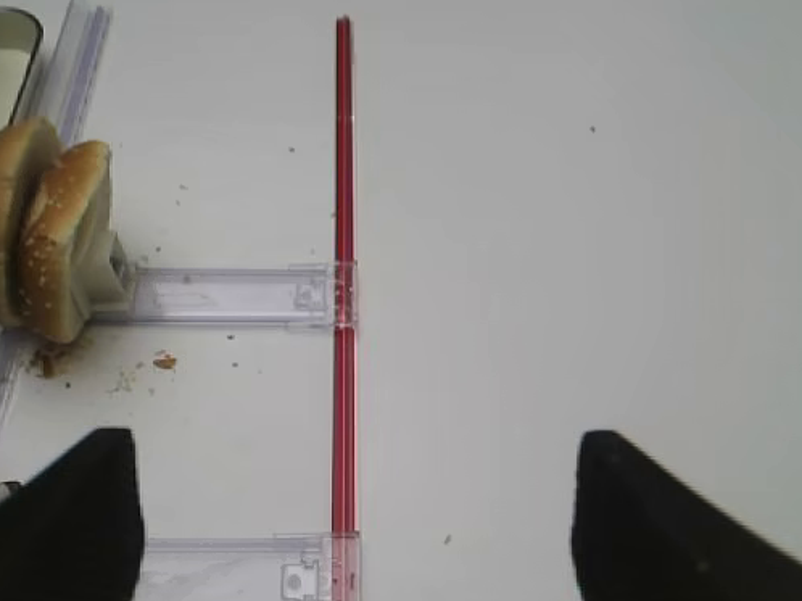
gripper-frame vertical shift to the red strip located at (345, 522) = 6.0 inches down.
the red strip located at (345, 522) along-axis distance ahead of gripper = 7.0 inches.
